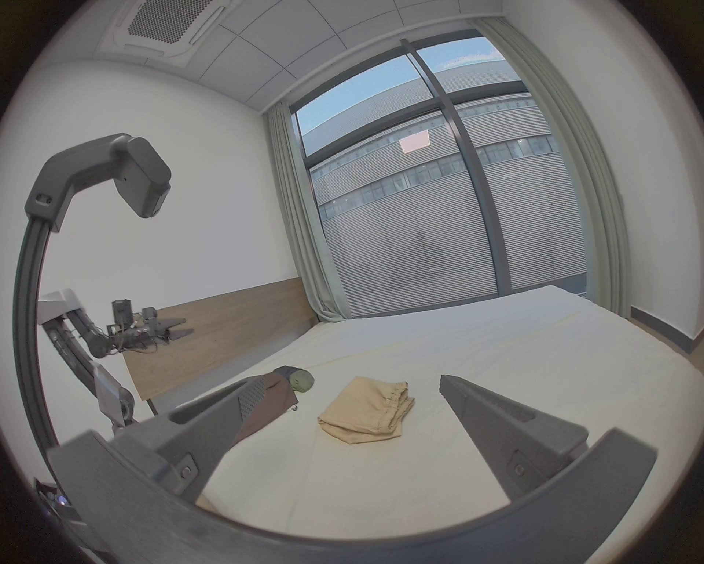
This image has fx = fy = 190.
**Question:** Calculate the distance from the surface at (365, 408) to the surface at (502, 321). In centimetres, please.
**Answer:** approx. 79 cm

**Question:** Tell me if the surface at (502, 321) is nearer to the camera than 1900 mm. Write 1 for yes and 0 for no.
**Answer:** 1

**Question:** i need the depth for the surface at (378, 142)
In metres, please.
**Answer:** approx. 1.45 m

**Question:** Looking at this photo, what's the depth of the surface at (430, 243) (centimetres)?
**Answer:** approx. 143 cm

